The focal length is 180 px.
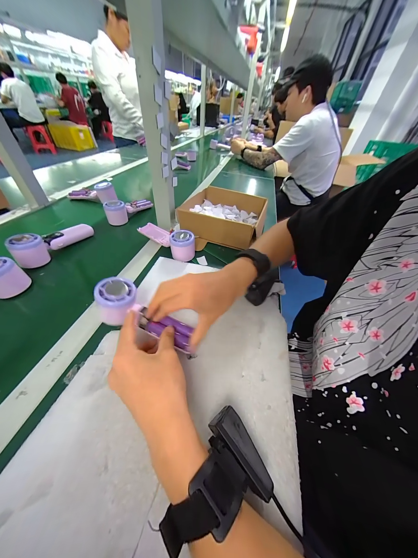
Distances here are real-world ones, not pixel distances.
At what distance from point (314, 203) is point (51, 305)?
145.6 centimetres

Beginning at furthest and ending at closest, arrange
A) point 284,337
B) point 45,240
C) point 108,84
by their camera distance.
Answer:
1. point 108,84
2. point 45,240
3. point 284,337

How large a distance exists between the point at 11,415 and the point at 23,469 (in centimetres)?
6.7

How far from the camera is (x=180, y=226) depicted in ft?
1.61

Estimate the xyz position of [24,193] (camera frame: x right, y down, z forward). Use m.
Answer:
(-0.552, -0.257, 0.544)

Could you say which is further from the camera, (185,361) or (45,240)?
(45,240)

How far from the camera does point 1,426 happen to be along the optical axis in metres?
0.20

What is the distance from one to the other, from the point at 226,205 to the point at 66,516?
0.65 meters

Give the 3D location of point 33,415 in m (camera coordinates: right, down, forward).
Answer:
(-0.204, 0.158, 0.211)

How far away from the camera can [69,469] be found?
0.584 feet

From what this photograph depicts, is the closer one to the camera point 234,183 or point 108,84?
point 234,183

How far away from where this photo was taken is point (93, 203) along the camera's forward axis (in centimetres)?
64.0

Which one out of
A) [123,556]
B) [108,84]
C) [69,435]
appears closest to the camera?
[123,556]

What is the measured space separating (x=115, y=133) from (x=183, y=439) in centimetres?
187.7

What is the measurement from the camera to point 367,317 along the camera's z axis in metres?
0.21

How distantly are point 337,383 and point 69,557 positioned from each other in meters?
0.30

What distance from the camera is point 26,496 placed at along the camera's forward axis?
0.541 feet

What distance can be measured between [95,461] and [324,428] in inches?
9.90

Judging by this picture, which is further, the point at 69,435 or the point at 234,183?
the point at 234,183

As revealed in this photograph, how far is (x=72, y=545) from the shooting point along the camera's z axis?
149 mm

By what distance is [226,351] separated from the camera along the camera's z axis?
0.28m

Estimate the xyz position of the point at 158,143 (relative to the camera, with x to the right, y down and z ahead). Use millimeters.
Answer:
(-102, -272, 365)

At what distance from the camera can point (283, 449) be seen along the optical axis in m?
0.20
